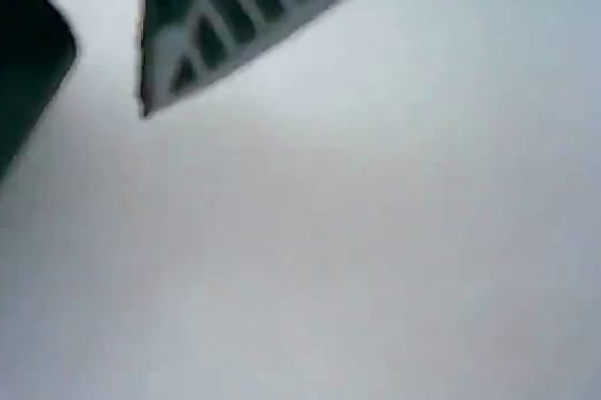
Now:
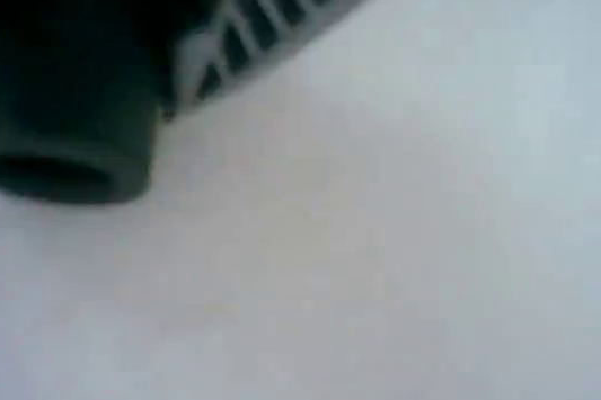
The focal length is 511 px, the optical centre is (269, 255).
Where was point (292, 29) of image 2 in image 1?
moved
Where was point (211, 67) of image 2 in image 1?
on the gripper
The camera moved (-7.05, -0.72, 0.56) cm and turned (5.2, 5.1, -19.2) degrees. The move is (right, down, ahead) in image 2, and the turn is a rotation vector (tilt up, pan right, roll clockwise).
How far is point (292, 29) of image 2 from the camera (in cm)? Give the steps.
In image 1: it moved, so can't triangulate
Depth by eye ≈ 7.7 cm
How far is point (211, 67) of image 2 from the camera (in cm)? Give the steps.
In image 1: it moves with the camera, so can't triangulate
Depth by eye ≈ 8.4 cm
